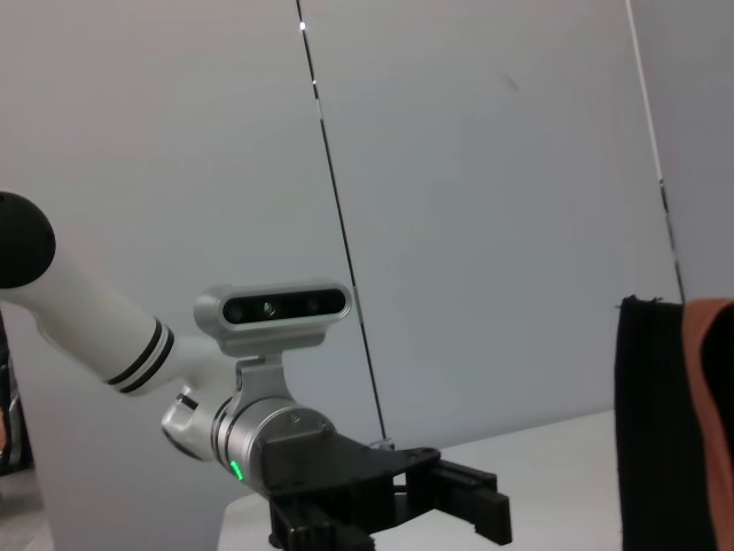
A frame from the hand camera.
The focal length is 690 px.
the spot at column 220, row 265 depth value (cm) = 83
the spot at column 49, row 457 / the spot at column 517, row 318 distance (cm) = 58
depth reading for the spot at column 517, row 318 (cm) = 86
the spot at column 49, row 457 distance from lens (cm) = 81
the spot at column 561, row 136 depth value (cm) = 86
the spot at column 334, row 245 depth from viewpoint (cm) = 84
the spot at column 362, row 119 z-depth (cm) = 84
